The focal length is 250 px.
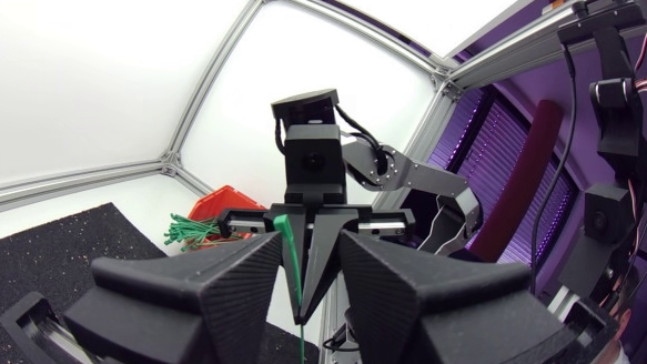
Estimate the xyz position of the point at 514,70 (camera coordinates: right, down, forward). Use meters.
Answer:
(0.439, -0.243, 0.407)

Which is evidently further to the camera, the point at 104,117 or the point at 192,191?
the point at 192,191

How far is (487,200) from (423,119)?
2.394 m

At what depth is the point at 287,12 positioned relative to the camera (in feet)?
2.349

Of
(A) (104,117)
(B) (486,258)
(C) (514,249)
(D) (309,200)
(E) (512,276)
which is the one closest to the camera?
(E) (512,276)

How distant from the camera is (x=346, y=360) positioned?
1.376ft

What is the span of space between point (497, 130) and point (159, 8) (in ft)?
10.088

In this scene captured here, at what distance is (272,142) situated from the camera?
0.795 meters

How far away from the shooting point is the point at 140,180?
639 millimetres

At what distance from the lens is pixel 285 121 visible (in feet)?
0.771

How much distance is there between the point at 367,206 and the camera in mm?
196

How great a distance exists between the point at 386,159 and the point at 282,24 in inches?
27.68

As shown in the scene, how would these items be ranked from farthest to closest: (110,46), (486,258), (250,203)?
(486,258)
(250,203)
(110,46)

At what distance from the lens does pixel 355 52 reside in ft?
2.411

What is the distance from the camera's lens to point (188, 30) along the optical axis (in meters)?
0.545

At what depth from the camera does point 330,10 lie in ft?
2.265

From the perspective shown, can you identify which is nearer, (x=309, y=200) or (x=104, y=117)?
(x=309, y=200)

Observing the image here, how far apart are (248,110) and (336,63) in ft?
1.078

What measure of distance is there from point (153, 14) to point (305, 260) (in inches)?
24.83

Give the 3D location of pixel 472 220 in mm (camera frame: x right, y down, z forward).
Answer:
(248, 66, 365)

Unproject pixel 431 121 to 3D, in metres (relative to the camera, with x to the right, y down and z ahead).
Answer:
(0.346, -0.188, 0.737)

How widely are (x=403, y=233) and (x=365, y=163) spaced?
0.101m

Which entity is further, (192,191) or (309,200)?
(192,191)
